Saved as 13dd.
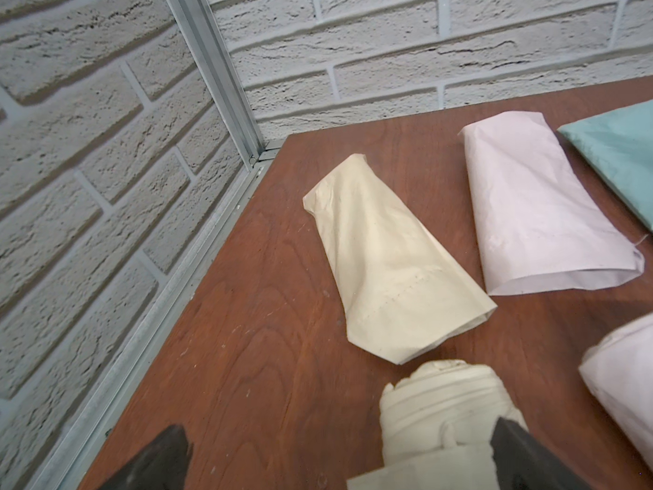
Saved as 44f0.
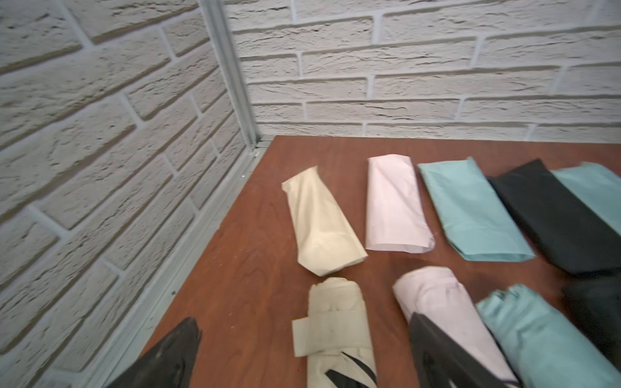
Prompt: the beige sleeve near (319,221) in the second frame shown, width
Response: Close to 7.9 cm.

